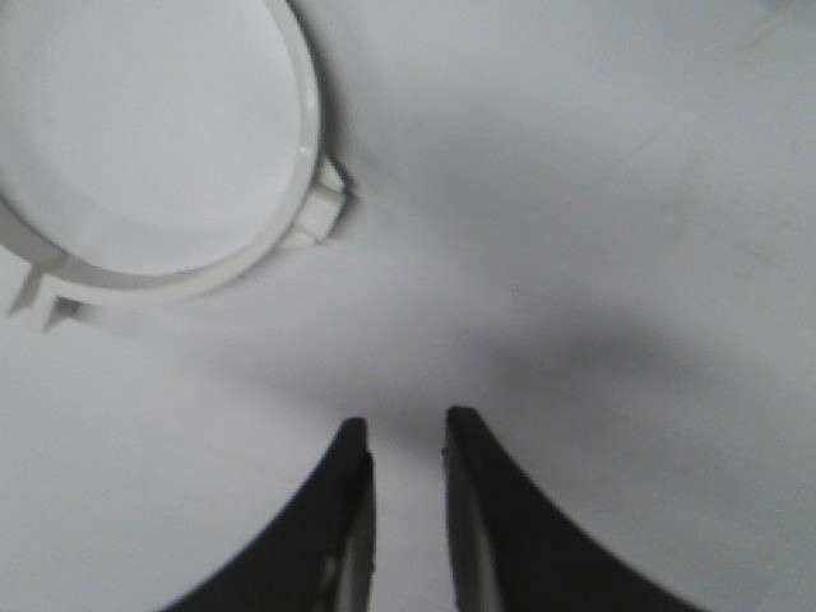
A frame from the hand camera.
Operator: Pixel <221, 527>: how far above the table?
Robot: 0.0 centimetres
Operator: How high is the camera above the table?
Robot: 21.1 centimetres
